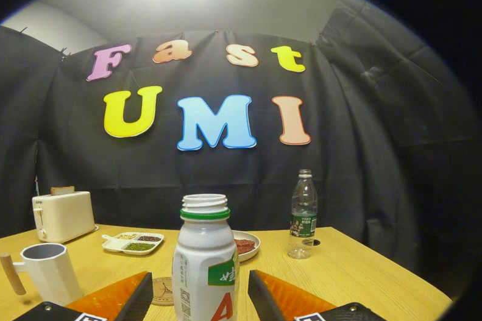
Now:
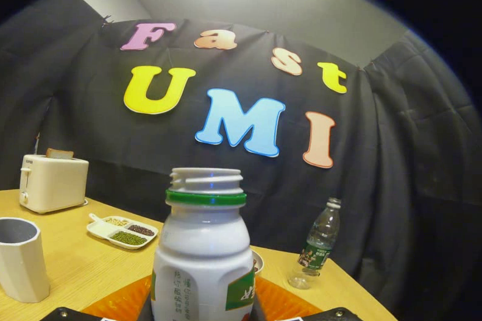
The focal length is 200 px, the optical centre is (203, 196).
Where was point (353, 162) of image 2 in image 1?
[330, 132]
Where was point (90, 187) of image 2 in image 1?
[97, 213]
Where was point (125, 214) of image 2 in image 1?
[132, 230]
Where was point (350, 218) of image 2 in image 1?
[343, 185]
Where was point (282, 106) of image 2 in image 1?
[248, 98]
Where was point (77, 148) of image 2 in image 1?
[76, 181]
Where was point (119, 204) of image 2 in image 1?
[126, 222]
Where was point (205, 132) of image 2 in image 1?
[185, 140]
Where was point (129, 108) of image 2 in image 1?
[111, 135]
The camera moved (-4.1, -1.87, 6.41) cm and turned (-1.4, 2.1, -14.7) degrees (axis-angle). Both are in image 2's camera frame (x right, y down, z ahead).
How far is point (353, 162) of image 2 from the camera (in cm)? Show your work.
Same point in image 1: (330, 132)
Lens distortion: too large to triangulate
Depth ~ 69.9 cm
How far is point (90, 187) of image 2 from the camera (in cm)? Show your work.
Same point in image 1: (97, 213)
Lens distortion: too large to triangulate
Depth ~ 78.6 cm
